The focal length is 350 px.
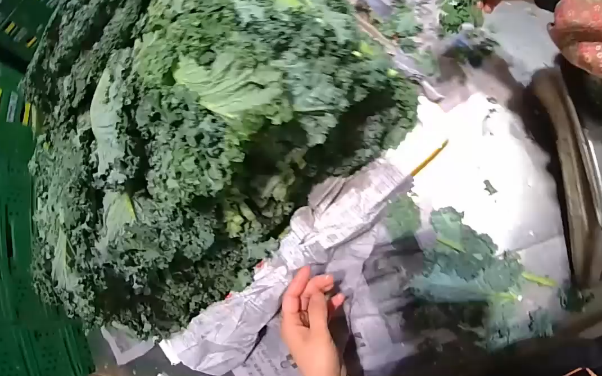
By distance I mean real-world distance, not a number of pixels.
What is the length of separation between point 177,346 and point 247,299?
168 mm

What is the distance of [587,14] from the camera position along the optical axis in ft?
0.597

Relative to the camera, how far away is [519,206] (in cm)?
43.4

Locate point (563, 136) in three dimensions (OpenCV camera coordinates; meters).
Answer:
(0.352, -0.062, 0.367)

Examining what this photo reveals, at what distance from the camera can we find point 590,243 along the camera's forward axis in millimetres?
342

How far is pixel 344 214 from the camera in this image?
1.492ft

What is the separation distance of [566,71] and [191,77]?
1.397 ft

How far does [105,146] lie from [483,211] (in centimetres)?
48.5

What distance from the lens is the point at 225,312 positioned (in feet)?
1.563

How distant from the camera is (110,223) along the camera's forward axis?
32.9cm

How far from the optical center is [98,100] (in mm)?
325

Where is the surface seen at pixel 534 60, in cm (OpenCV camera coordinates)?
(37.9, -20.7, 44.7)

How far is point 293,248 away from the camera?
1.482ft

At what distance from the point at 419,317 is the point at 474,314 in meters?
0.079

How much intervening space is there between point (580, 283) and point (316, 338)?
383 millimetres

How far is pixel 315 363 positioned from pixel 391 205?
0.236m

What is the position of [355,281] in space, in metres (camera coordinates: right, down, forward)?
(0.072, 0.134, 0.477)

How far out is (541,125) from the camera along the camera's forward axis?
432 millimetres
